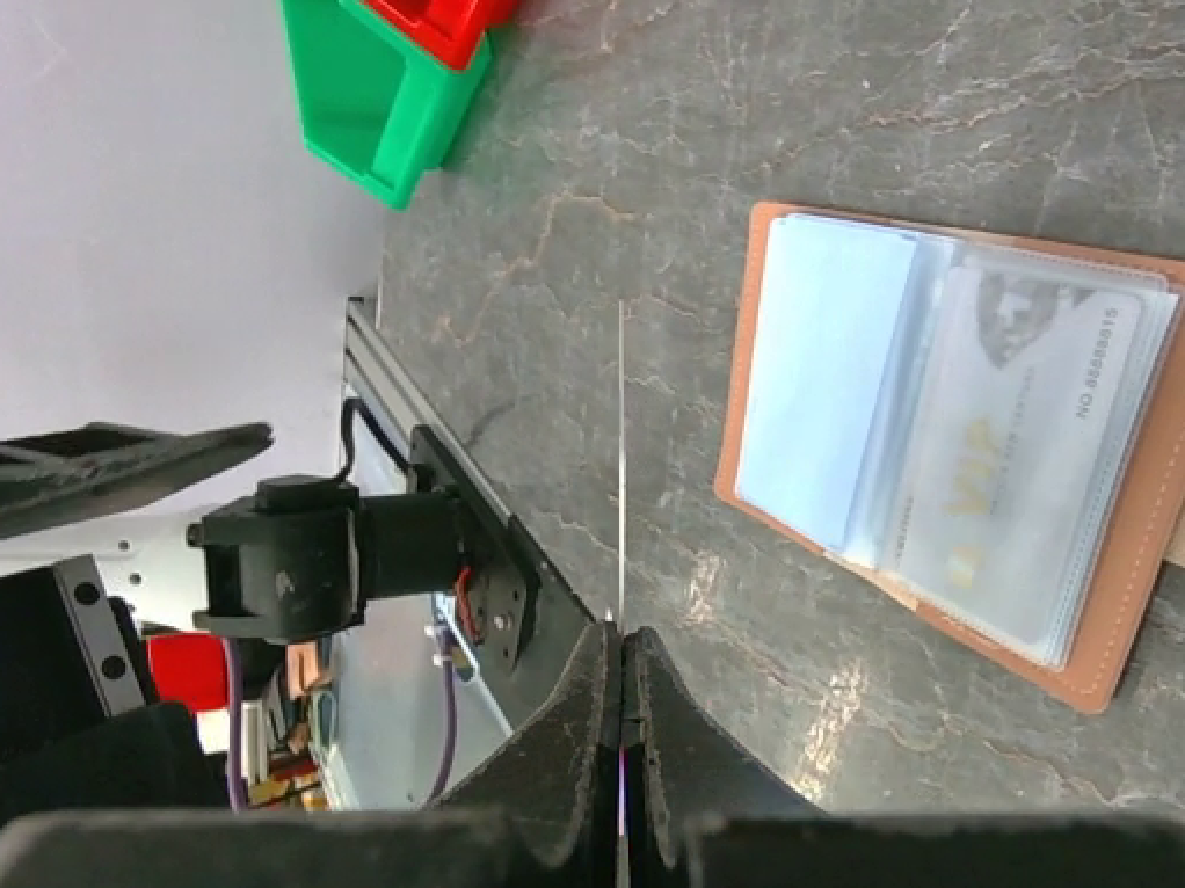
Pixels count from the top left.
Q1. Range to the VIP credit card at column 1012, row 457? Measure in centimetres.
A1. 22.5

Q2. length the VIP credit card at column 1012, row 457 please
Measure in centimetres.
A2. 9.0

